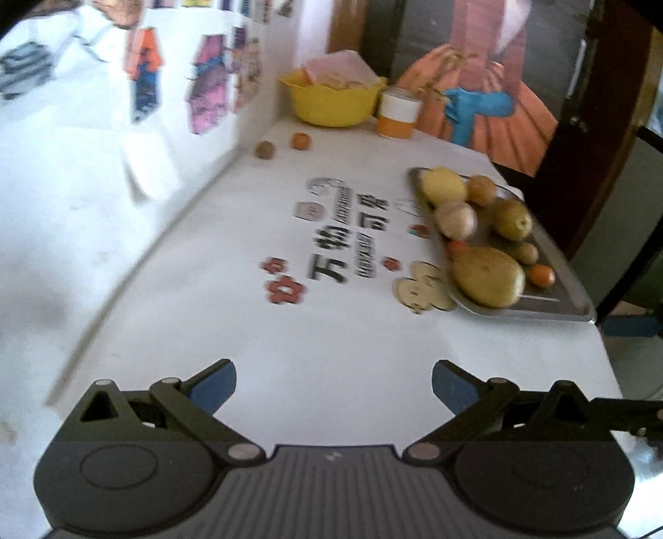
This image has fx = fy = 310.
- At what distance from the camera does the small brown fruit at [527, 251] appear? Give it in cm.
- That's 31.3 cm.
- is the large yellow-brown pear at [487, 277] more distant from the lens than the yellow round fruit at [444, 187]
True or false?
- False.
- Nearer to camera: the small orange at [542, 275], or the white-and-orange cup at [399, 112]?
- The small orange is nearer.
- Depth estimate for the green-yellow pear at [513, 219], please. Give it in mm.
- Roughly 322 mm from the viewpoint.
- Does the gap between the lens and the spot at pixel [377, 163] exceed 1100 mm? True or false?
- False.
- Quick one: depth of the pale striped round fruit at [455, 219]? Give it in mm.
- Roughly 309 mm.
